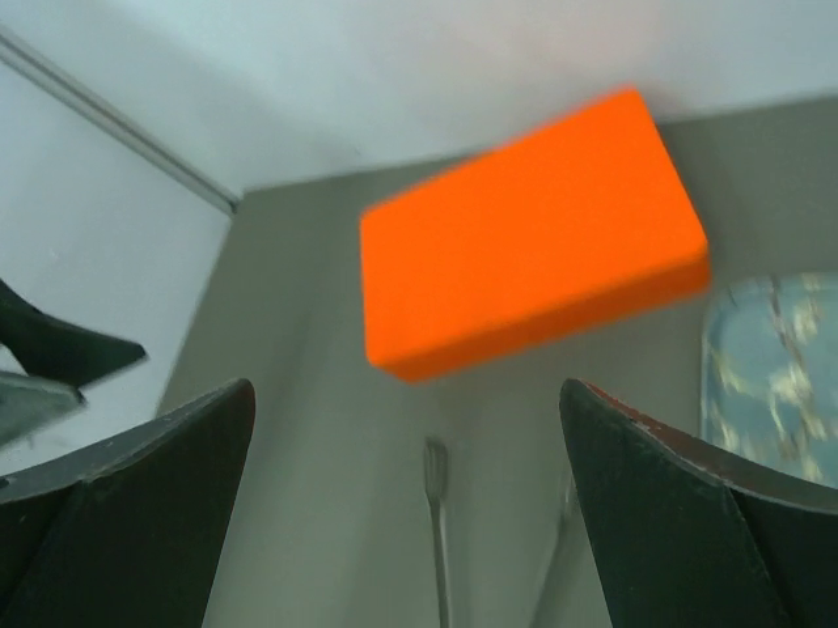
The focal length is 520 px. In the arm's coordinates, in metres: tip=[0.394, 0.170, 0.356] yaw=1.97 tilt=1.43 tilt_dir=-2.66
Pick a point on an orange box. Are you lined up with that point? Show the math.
Orange box: at (563, 232)
Where the gripper would land if lowered vertically: (625, 532)
Error right in the picture: about 0.010 m (as if seen from straight overhead; perspective puts the point's pixel left of the landing spot)
Error up in the picture: about 0.239 m
Picture right, in the arm's axes = (cos(yaw), sin(yaw)) = (cos(1.97), sin(1.97)) = (-0.389, 0.921)
Picture up, in the arm's axes = (-sin(yaw), cos(yaw)) = (-0.921, -0.389)
Move = error right * picture right + error up * picture up = 0.010 * (-0.389, 0.921) + 0.239 * (-0.921, -0.389) = (-0.224, -0.084) m
Target = tip + move = (0.394, 0.170) + (-0.224, -0.084) = (0.170, 0.086) m
Length of the move = sqrt((-0.224)^2 + (-0.084)^2) = 0.239 m
Lined up (within 0.02 m)? 0.239 >= 0.02, so no
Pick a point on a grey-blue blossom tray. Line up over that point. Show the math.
Grey-blue blossom tray: at (769, 353)
Where the gripper would land if lowered vertically: (625, 532)
Error right in the picture: about 0.134 m
Error up in the picture: about 0.118 m
Picture right, in the arm's axes = (cos(yaw), sin(yaw)) = (cos(1.97), sin(1.97)) = (-0.389, 0.921)
Picture up, in the arm's axes = (-sin(yaw), cos(yaw)) = (-0.921, -0.389)
Move = error right * picture right + error up * picture up = 0.134 * (-0.389, 0.921) + 0.118 * (-0.921, -0.389) = (-0.161, 0.078) m
Target = tip + move = (0.394, 0.170) + (-0.161, 0.078) = (0.233, 0.248) m
Length of the move = sqrt((-0.161)^2 + 0.078^2) = 0.179 m
Lined up before the move (within 0.02 m)? 0.179 >= 0.02, so no
